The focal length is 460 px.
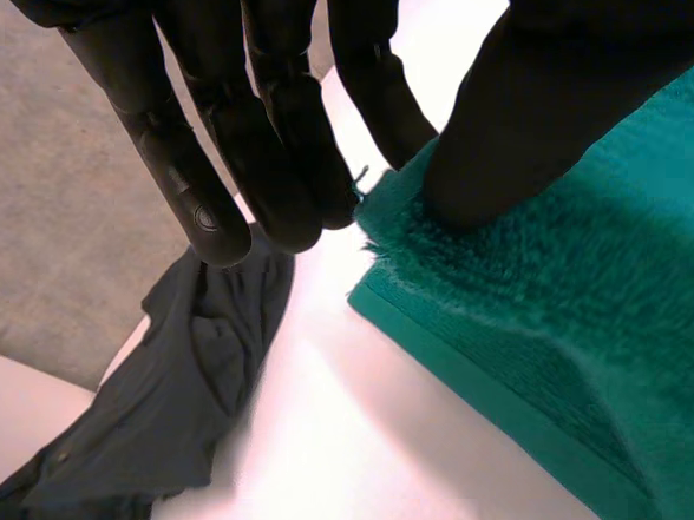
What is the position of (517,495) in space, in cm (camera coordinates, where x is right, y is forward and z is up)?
(6.7, 18.2, -9.3)

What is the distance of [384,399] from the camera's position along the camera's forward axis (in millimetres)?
254

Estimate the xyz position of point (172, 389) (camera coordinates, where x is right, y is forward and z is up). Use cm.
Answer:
(-11.2, 29.6, -8.3)

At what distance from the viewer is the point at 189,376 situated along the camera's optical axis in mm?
300

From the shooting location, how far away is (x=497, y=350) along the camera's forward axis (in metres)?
0.22

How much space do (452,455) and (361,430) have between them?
0.06 metres

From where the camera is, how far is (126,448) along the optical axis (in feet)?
0.95

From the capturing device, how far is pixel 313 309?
35.2cm

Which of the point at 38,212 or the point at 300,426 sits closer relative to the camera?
the point at 300,426

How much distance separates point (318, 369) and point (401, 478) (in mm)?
103

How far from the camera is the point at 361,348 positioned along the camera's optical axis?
290 millimetres

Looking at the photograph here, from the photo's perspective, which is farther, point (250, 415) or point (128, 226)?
point (128, 226)

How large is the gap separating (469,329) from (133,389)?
0.791ft

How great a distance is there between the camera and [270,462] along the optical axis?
28.5 cm

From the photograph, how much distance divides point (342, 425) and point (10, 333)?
55.4 centimetres

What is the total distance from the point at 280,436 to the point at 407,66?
382 mm

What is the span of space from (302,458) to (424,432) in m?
0.08

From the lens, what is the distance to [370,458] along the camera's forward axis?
239 mm

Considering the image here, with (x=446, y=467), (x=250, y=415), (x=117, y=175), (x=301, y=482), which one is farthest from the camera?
(x=117, y=175)

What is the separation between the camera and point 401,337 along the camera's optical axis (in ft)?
0.89

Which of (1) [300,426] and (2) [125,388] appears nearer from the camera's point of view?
(1) [300,426]

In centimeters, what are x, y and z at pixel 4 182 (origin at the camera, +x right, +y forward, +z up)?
(-41.5, 55.5, 9.5)

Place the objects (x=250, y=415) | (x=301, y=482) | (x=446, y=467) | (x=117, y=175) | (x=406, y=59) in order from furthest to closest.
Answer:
(x=117, y=175)
(x=406, y=59)
(x=250, y=415)
(x=301, y=482)
(x=446, y=467)
